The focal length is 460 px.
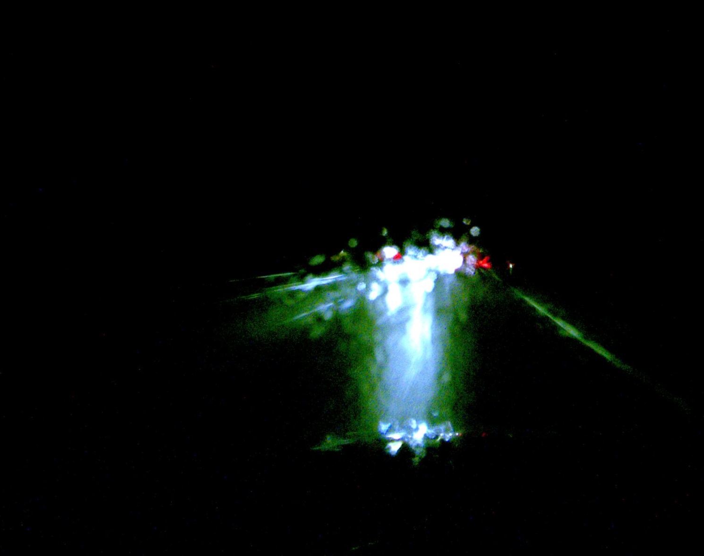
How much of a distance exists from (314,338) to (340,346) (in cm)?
113

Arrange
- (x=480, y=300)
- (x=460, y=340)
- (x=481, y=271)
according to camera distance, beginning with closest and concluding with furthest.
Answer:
(x=460, y=340), (x=480, y=300), (x=481, y=271)

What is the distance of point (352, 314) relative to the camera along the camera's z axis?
1183 centimetres

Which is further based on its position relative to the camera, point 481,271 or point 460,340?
point 481,271

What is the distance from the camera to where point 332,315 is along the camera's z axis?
12315 millimetres

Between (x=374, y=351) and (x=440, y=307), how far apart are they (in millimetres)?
5417

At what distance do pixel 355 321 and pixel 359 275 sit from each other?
670 inches

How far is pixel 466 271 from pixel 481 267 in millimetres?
991

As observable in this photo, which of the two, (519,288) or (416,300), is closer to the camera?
(416,300)

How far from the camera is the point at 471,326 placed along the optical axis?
8.83m

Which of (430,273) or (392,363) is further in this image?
(430,273)

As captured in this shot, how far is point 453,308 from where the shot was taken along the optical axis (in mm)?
11600

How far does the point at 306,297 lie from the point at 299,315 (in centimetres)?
505

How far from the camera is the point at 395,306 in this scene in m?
12.8

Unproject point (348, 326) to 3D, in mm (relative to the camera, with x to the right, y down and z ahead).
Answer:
(-53, 960, 9499)

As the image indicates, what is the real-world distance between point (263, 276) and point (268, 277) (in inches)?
15.0

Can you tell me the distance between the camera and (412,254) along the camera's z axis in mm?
28359

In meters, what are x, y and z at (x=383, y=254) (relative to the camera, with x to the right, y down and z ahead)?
(3.16, -2.40, 47.50)

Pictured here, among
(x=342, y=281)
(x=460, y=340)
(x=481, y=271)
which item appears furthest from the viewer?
(x=481, y=271)

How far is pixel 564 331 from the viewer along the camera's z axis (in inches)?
316

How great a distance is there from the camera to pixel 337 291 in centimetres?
2022

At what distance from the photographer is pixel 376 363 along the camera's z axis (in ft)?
21.1

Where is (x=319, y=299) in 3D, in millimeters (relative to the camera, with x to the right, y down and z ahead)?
(-1205, 808, 18572)
